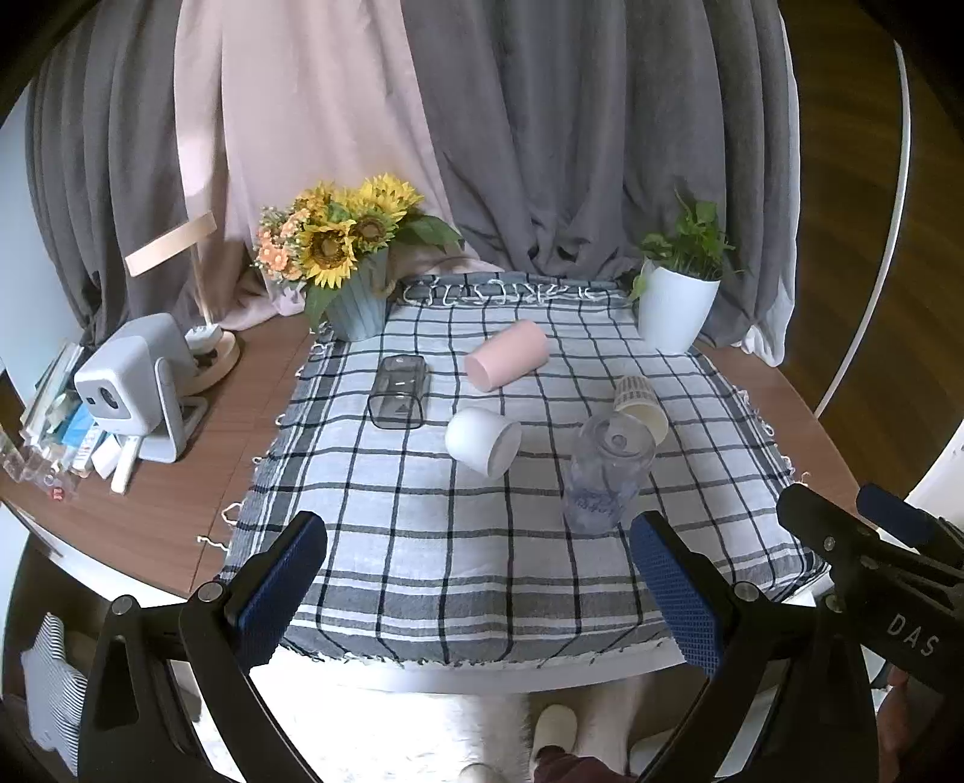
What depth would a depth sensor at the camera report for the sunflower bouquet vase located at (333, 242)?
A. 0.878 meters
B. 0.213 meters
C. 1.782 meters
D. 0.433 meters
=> D
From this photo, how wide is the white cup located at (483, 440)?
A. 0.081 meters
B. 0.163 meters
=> A
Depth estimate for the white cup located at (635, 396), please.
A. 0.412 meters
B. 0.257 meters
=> A
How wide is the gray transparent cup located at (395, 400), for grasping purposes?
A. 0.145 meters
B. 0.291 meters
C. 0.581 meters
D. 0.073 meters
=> D
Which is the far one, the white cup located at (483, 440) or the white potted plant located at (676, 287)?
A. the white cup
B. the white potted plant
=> B
